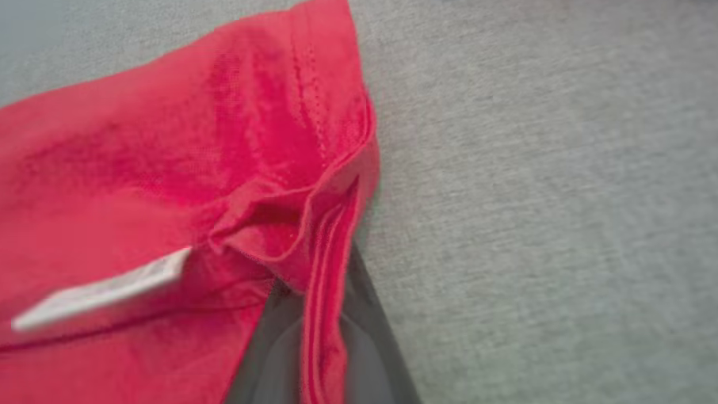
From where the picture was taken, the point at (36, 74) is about 16.5 cm away.
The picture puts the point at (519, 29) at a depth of 13.8 cm.
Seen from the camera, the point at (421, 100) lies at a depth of 12.6 cm.
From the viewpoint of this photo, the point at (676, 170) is 10.6 cm away.
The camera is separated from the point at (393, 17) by 15.0 cm.
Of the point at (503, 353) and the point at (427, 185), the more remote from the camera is the point at (427, 185).
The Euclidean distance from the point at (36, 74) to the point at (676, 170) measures 24.3 cm.
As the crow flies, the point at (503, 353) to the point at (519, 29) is 10.6 cm.
